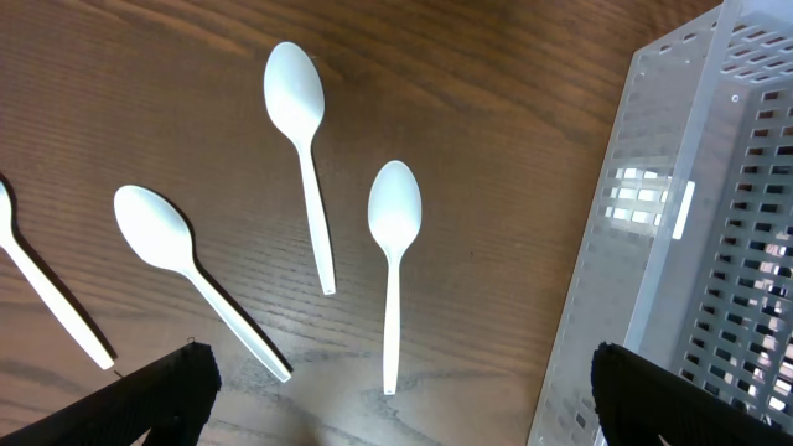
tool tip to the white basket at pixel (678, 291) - 31.3 centimetres
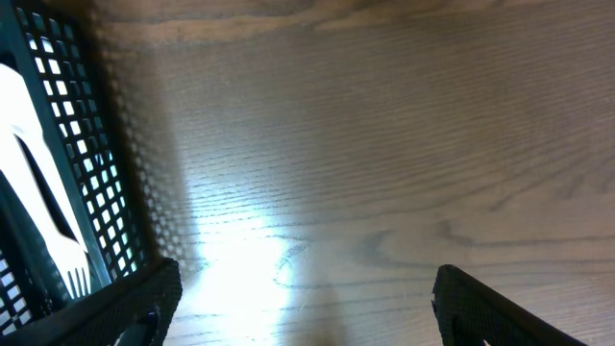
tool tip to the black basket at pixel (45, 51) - 19.5 centimetres
